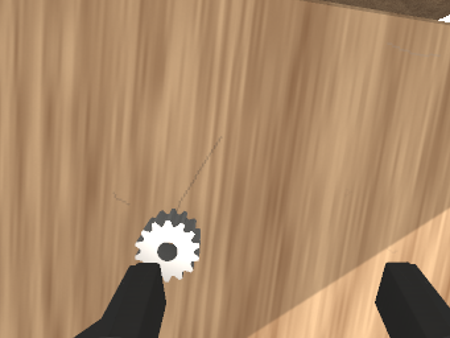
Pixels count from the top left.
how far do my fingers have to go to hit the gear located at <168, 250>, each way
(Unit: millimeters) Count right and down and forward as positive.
-38, 0, 16

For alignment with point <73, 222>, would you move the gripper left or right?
left

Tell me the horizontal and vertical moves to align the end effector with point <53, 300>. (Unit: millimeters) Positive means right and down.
-86, 22

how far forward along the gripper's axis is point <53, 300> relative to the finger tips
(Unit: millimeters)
11

